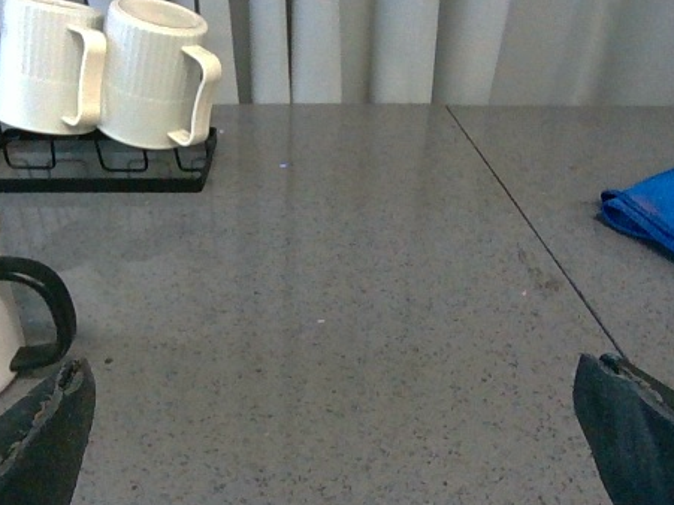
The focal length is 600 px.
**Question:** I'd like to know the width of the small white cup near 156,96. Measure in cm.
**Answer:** 8.9

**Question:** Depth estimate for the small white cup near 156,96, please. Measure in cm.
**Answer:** 45.7

